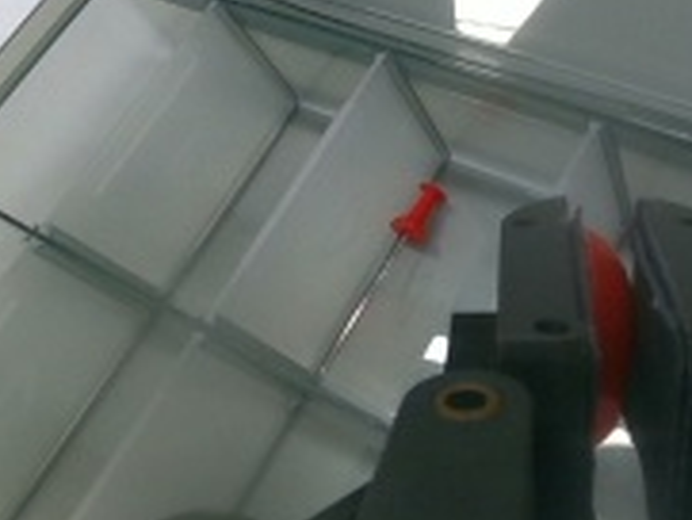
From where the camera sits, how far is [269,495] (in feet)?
0.603

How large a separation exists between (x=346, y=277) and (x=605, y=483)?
0.229 feet

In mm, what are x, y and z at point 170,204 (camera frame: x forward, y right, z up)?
(206, -39, 13)

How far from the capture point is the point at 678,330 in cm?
7.5

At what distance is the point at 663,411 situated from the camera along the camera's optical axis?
78 mm

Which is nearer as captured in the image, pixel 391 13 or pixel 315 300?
pixel 315 300

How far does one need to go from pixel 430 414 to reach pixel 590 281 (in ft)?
0.108

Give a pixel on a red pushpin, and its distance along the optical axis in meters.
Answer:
(418, 216), 0.191 meters

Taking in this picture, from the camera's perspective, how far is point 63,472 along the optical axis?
0.686 ft

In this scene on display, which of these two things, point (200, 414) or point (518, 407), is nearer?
point (518, 407)

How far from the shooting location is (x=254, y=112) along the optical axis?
0.215 meters

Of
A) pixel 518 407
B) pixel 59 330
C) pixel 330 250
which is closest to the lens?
pixel 518 407

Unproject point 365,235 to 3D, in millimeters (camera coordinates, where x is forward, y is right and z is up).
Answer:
(185, 5, 6)

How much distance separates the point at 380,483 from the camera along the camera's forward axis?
6.3cm

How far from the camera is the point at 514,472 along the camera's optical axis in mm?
62

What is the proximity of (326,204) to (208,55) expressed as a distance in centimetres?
5.3

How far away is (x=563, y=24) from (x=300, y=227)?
3.49 inches

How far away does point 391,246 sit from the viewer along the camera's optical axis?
0.194 m
